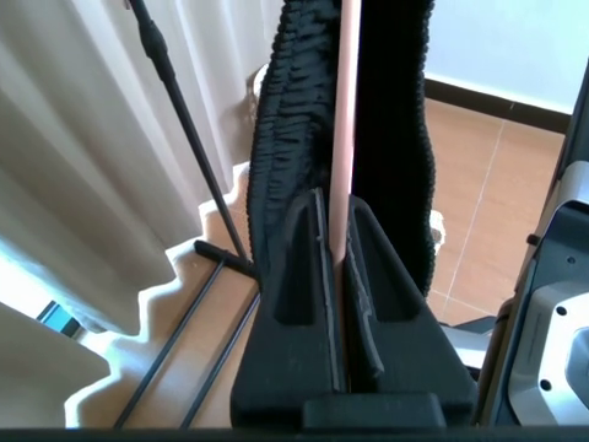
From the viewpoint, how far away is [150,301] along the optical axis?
1260mm

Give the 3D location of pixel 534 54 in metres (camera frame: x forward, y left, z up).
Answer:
(1.318, -0.804, 0.557)

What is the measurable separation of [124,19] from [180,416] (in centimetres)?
97.5

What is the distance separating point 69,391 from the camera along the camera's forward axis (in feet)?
3.553

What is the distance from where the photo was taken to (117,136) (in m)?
0.912

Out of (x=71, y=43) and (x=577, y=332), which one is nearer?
(x=577, y=332)

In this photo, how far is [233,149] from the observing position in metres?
1.346

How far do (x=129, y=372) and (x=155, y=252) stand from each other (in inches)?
13.82

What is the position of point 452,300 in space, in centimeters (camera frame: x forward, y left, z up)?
(117.3, -46.6, -23.5)

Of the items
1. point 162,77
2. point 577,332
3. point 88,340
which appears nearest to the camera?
point 577,332

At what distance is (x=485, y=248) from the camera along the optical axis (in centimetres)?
125.3

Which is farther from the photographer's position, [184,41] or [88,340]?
[88,340]

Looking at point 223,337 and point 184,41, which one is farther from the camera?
point 223,337

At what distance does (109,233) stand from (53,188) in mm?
200

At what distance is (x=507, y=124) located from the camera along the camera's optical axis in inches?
60.45

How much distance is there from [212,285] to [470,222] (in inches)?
34.00

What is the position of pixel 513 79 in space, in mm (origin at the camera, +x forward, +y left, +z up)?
(1419, -788, 510)

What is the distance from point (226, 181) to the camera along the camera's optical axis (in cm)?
137.7

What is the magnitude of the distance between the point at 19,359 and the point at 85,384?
0.843 feet

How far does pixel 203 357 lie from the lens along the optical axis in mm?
1151

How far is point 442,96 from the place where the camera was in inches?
62.95

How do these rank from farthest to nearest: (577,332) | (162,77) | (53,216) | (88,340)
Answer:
1. (88,340)
2. (53,216)
3. (162,77)
4. (577,332)

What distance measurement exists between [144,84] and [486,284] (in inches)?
42.91
